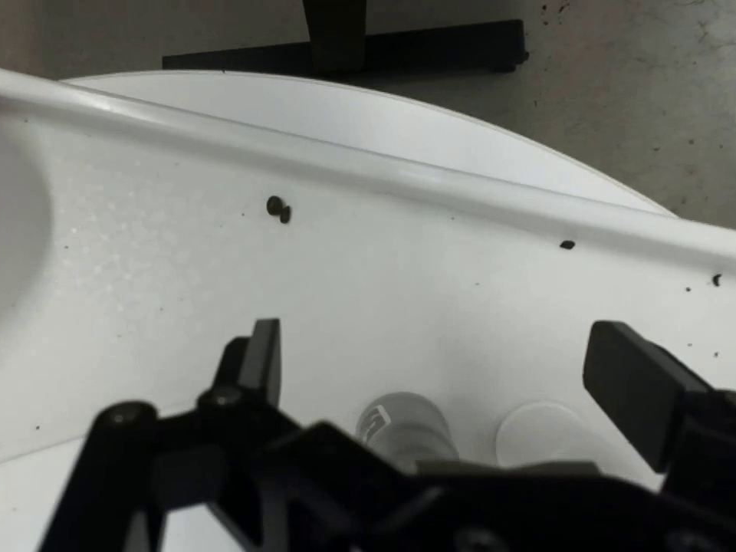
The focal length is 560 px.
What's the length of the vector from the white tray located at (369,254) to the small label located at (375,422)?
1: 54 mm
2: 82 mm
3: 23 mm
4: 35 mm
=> 2
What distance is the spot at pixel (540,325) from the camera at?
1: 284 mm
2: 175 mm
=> 1
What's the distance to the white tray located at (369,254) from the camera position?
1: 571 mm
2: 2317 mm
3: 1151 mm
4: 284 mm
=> 4
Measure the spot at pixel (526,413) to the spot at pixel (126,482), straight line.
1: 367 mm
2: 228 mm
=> 2
